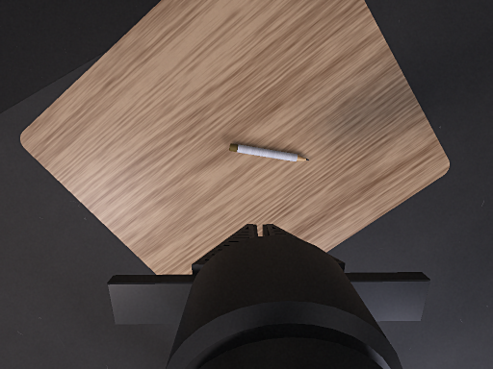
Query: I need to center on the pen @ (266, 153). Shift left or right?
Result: right
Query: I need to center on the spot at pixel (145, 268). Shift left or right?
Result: left
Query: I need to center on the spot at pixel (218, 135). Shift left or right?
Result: left
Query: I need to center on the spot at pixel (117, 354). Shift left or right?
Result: left
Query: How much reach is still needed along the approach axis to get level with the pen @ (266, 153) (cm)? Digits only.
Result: 11.9
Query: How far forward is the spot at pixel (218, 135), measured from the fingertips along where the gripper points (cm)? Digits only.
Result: 12.6
